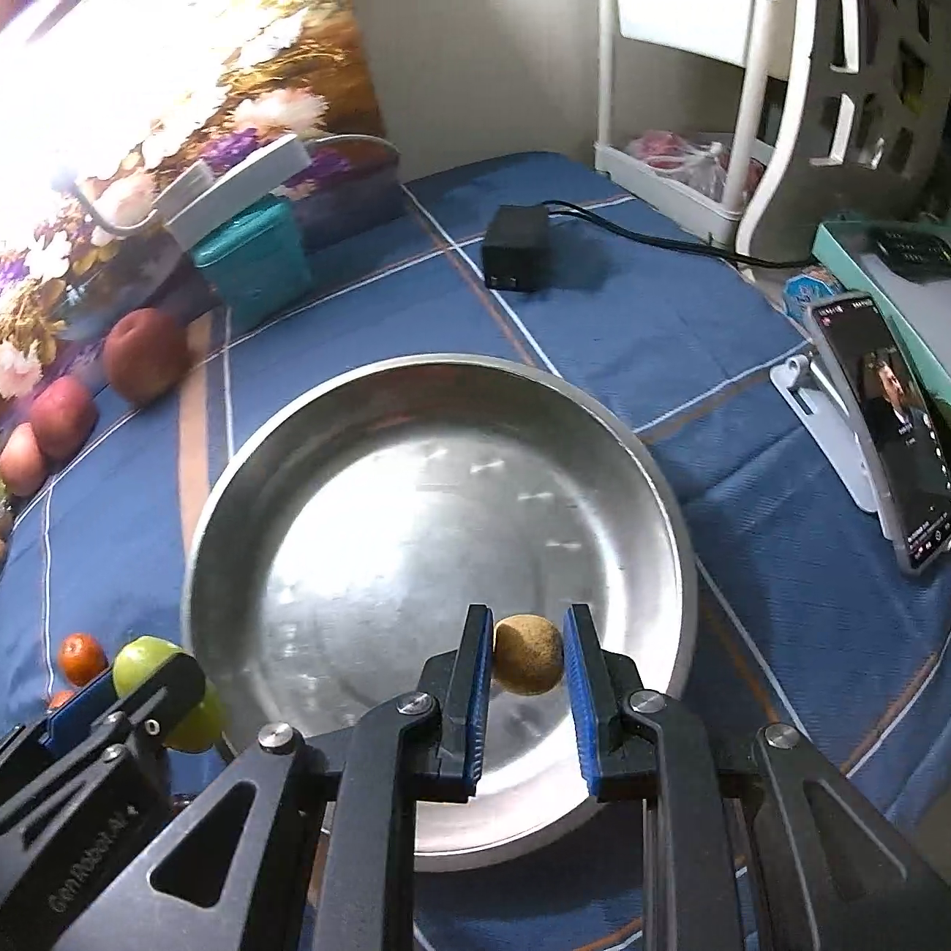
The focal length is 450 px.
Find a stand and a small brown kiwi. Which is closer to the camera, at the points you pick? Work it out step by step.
Stand: pixel (833, 442), depth ≈ 22.7 cm
Small brown kiwi: pixel (528, 654), depth ≈ 11.6 cm
Depths: 11.6 < 22.7
Closer to the camera: small brown kiwi
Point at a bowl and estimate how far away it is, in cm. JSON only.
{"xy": [231, 498], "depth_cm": 19.8}
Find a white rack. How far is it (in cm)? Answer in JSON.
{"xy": [678, 145], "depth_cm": 35.6}
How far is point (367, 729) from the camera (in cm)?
6.9
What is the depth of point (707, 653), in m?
0.185
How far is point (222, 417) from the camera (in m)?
0.257
